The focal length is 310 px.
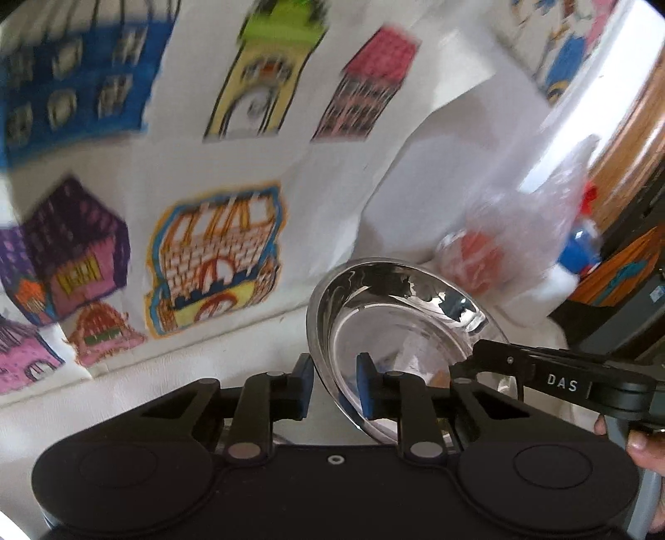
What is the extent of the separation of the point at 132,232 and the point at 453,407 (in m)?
0.135

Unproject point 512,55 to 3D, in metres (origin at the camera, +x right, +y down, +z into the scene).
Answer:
(0.122, -0.159, 0.143)

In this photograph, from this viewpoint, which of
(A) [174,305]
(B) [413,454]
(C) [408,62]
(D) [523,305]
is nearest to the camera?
(B) [413,454]

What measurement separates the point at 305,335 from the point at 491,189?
23.9cm

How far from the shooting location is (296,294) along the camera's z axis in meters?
0.221

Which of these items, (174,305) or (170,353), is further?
(170,353)

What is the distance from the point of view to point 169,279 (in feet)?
0.454

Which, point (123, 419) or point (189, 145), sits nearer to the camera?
point (123, 419)

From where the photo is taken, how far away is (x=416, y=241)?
0.299 meters

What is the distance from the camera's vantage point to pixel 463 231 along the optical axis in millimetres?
314

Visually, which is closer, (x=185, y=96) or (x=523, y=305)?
(x=185, y=96)

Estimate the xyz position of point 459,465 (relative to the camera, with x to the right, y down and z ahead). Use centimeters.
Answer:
(2.5, 3.7, 5.2)

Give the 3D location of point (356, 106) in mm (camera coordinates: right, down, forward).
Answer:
(9, -83, 126)

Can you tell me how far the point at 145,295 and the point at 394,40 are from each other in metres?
0.166

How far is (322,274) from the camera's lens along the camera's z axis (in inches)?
8.62

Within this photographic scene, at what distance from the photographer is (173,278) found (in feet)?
0.458

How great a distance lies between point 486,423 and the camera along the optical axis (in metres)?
0.066

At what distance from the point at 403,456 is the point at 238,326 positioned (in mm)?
169

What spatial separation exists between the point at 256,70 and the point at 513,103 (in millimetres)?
221

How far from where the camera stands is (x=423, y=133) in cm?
17.2

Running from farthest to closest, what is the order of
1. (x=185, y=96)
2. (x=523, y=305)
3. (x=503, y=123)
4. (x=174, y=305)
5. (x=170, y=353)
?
(x=523, y=305), (x=503, y=123), (x=170, y=353), (x=174, y=305), (x=185, y=96)

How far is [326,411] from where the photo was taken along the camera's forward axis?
7.96 inches

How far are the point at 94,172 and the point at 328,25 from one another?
97mm
